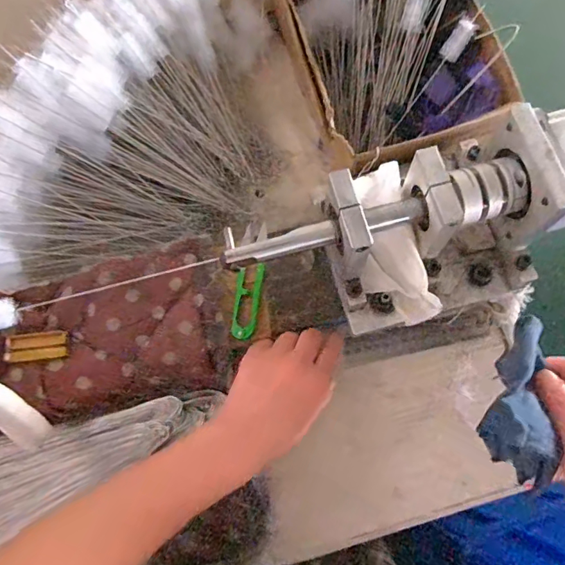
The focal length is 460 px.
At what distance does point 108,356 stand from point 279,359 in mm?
158

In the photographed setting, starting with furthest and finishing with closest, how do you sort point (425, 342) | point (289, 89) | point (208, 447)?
point (289, 89)
point (425, 342)
point (208, 447)

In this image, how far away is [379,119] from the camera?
1.623ft

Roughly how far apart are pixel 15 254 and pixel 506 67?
507 mm

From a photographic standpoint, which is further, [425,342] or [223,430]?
[425,342]

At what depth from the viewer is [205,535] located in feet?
1.30

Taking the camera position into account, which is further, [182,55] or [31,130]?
[182,55]

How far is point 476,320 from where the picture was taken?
46.4 centimetres

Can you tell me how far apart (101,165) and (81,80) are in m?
0.08

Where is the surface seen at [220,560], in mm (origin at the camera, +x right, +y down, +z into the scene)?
(-52, 238, 399)

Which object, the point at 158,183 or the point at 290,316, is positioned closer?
the point at 290,316

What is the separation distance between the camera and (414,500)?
16.70 inches

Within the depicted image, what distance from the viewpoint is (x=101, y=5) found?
1.452 feet

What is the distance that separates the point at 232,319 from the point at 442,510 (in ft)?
0.85

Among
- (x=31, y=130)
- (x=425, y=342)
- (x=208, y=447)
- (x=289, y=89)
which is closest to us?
(x=208, y=447)

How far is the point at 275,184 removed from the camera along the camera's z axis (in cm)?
52.8

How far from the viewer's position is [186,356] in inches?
16.56

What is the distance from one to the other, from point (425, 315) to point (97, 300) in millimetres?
291

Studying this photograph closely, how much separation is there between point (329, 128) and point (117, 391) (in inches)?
12.57

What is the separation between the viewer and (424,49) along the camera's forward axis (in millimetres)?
478

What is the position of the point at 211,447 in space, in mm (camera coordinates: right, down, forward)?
(-52, 122, 345)

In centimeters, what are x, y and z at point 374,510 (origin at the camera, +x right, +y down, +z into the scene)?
(8.7, 21.4, 43.0)

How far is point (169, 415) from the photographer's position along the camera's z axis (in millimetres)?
417
